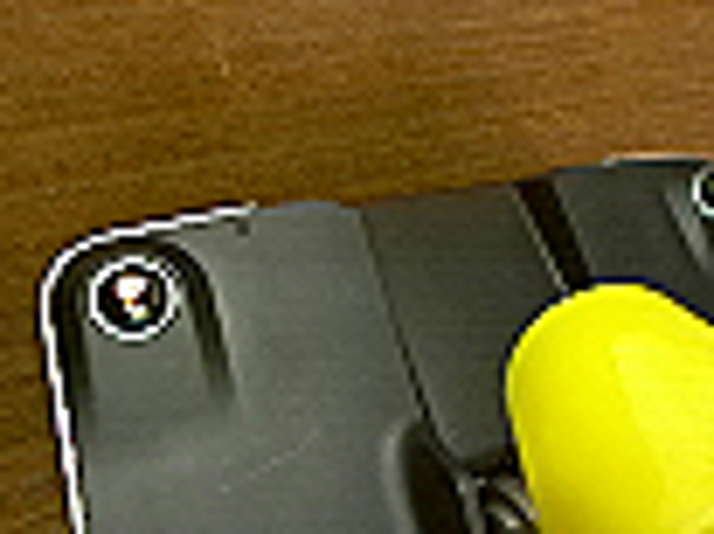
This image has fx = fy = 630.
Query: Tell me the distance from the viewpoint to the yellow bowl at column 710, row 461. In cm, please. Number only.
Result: 11.1
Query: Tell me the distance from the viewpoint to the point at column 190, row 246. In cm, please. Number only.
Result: 47.1
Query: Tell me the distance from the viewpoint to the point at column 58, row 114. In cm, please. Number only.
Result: 78.0
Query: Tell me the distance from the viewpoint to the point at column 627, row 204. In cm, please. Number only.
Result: 58.2
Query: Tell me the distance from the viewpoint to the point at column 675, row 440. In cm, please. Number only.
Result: 11.9
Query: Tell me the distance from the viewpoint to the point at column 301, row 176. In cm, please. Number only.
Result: 81.0
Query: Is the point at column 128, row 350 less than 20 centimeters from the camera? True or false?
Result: false
